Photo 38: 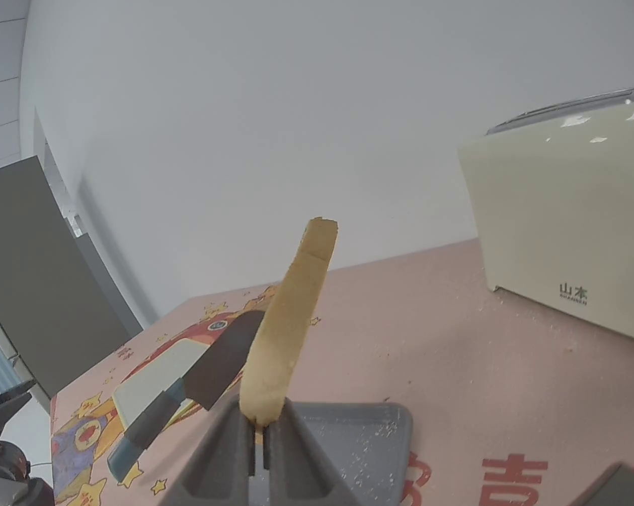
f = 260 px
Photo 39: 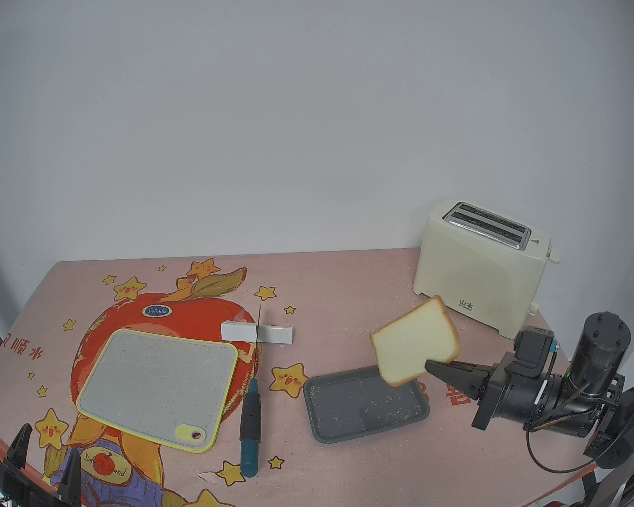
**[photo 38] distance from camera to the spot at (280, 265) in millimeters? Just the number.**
611

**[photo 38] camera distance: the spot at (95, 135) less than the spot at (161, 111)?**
No.

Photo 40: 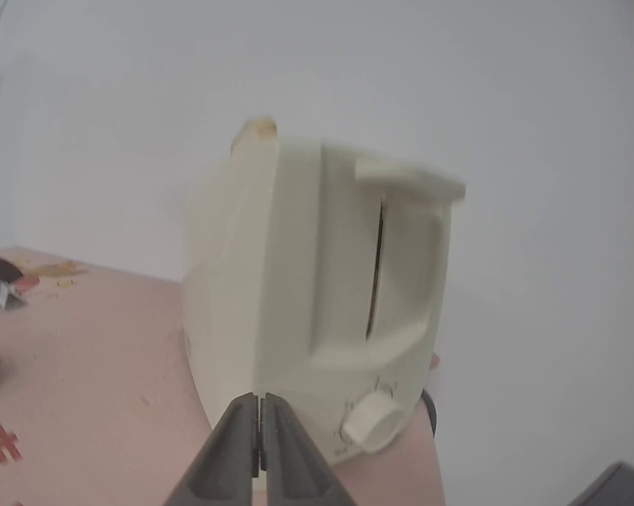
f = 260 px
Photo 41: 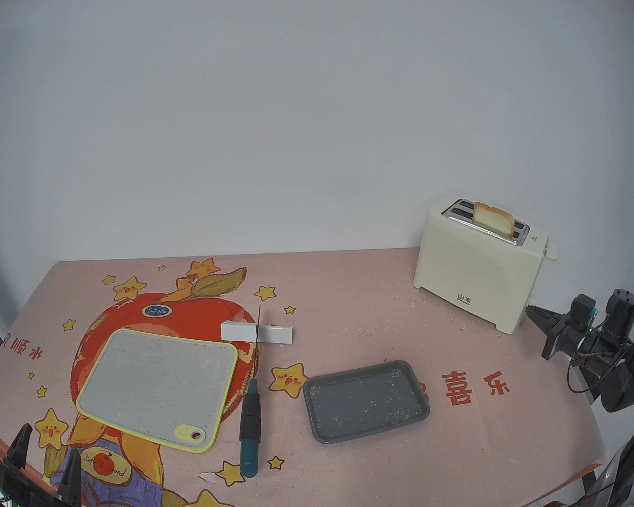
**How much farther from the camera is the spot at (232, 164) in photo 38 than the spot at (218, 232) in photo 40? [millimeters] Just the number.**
433

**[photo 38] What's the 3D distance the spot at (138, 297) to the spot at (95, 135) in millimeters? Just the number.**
860

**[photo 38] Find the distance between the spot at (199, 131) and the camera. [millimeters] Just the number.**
548

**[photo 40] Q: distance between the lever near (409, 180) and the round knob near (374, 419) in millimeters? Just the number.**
102

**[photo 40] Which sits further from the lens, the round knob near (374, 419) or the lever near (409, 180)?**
round knob

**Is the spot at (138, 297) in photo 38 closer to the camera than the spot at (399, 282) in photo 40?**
No.

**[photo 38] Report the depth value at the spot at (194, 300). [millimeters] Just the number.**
821

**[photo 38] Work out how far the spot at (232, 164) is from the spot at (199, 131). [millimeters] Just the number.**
127

